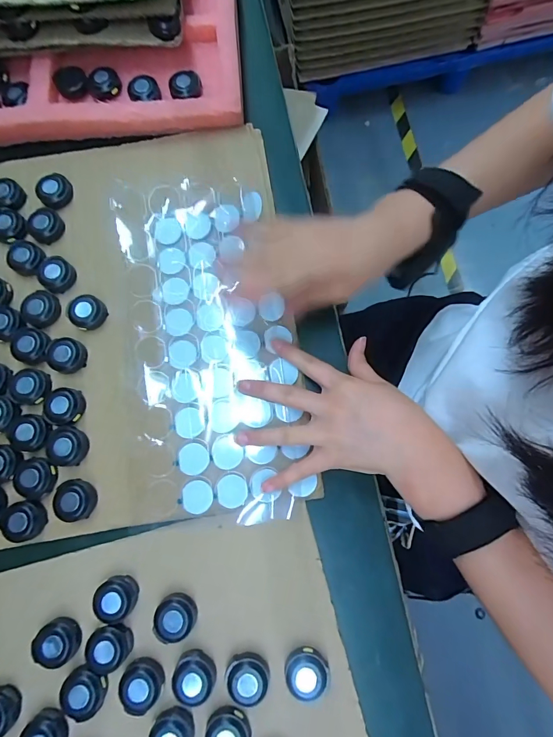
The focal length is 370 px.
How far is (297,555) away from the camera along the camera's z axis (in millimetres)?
287

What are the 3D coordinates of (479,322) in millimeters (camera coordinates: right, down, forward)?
(146, -33, 268)

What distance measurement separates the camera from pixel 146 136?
36.5 centimetres

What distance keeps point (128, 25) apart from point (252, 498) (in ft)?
1.42

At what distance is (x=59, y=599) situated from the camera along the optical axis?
0.28 meters

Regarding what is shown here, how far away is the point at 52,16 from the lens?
0.33m

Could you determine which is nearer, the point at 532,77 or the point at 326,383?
the point at 326,383

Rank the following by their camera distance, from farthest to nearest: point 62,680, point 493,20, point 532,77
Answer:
point 532,77 → point 493,20 → point 62,680

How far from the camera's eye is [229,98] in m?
0.34

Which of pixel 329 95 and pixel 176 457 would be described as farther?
pixel 329 95

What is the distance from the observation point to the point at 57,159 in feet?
1.18

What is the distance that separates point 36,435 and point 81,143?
0.28 metres

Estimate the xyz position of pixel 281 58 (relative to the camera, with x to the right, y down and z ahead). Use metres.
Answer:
(0.011, -0.677, 0.813)

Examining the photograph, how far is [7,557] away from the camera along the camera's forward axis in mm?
289

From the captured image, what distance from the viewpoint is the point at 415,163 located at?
48.06 inches

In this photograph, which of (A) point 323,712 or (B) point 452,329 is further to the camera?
(B) point 452,329

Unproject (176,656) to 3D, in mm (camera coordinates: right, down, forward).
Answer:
(-74, 213, 276)

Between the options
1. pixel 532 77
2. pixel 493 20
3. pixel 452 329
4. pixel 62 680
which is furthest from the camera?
pixel 532 77

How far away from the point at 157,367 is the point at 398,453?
202mm

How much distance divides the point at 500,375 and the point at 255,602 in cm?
23.7

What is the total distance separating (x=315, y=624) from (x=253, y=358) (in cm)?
20.9

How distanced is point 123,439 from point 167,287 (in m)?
0.14

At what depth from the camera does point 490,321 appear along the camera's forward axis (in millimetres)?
248
